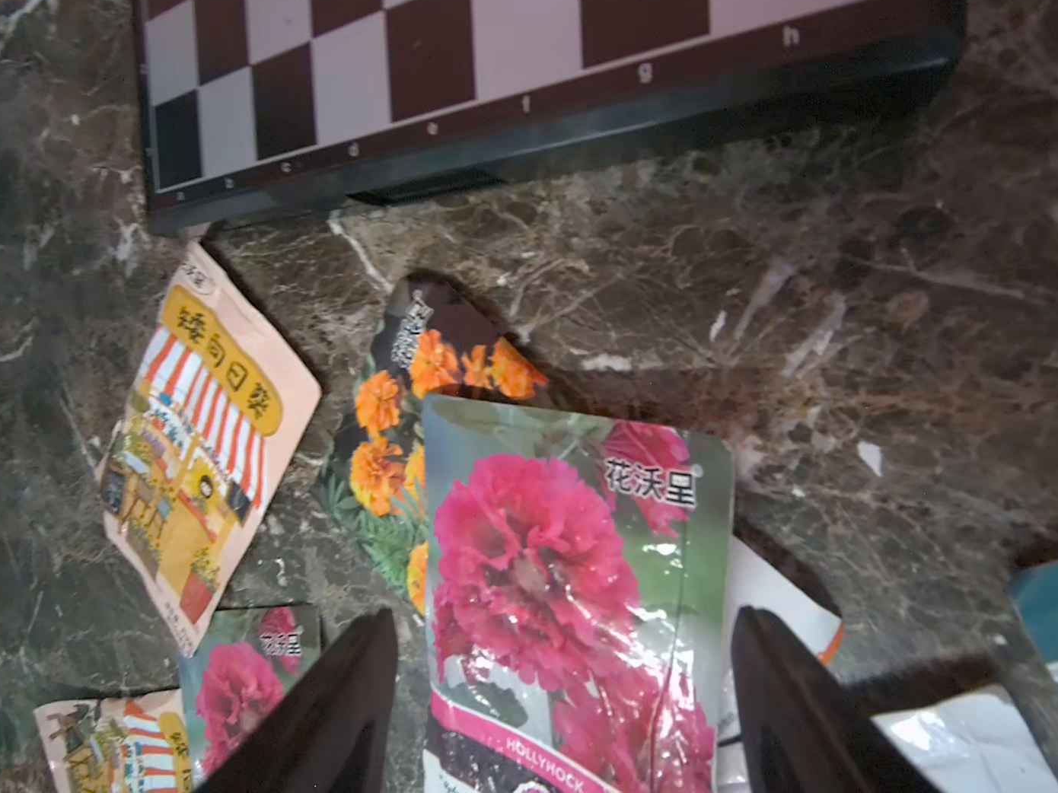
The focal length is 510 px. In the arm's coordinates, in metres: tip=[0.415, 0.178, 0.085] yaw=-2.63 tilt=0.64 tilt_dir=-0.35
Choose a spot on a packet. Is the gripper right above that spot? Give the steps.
Packet: pixel (580, 509)
Spot straight below the gripper: (643, 542)
Gap right in the image ≈ -0.020 m
Gap up in the image ≈ 0.005 m
Image right, in the arm's axes = (cos(yaw), sin(yaw)) = (cos(-2.63), sin(-2.63)) = (-0.872, -0.490)
Image up, in the arm's axes = (-sin(yaw), cos(yaw)) = (0.490, -0.872)
Move = gap right × image right + gap up × image up = -0.020 × (-0.872, -0.490) + 0.005 × (0.490, -0.872) = (0.020, 0.005) m
New position = tip + move = (0.415, 0.178) + (0.020, 0.005) = (0.435, 0.183) m
Distance to move = √(0.020² + 0.005²) = 0.021 m
Lined up (within 0.02 m)? 0.021 ≥ 0.02, so no
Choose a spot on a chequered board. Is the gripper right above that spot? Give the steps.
Chequered board: pixel (346, 7)
Spot straight below the gripper: (643, 542)
Gap right in the image ≈ -0.089 m
Gap up in the image ≈ 0.151 m
Image right, in the arm's axes = (cos(yaw), sin(yaw)) = (cos(-2.63), sin(-2.63)) = (-0.872, -0.490)
Image up, in the arm's axes = (-sin(yaw), cos(yaw)) = (0.490, -0.872)
Move = gap right × image right + gap up × image up = -0.089 × (-0.872, -0.490) + 0.151 × (0.490, -0.872) = (0.152, -0.088) m
New position = tip + move = (0.415, 0.178) + (0.152, -0.088) = (0.567, 0.090) m
Distance to move = √(0.152² + (-0.088)²) = 0.176 m
Lined up (within 0.02 m)? 0.176 ≥ 0.02, so no
